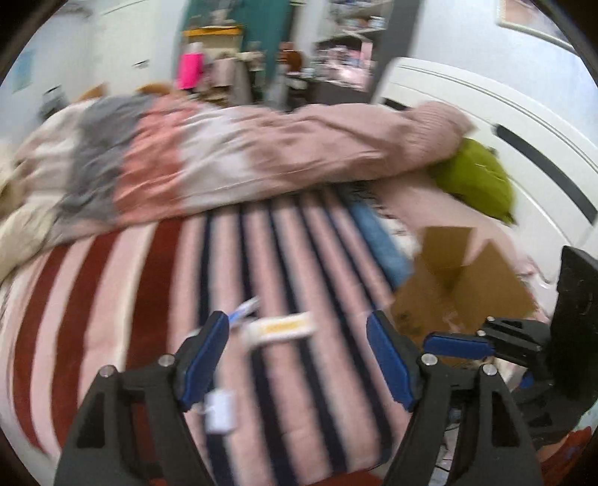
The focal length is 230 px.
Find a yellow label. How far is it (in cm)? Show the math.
Pixel: (284, 328)
Edge pixels: (261, 330), (303, 323)
Size in the image = sqrt((303 - 261)^2 + (330 - 323)^2) = 43 px
Real size ≈ 5.9 cm
Depth = focal length * real size / size in the image = 230 * 5.9 / 43 = 31.6 cm
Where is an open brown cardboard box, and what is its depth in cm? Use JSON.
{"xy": [459, 287], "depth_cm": 33.3}
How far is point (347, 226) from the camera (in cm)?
51.9
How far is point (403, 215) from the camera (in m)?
0.55
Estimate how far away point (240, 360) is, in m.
0.27
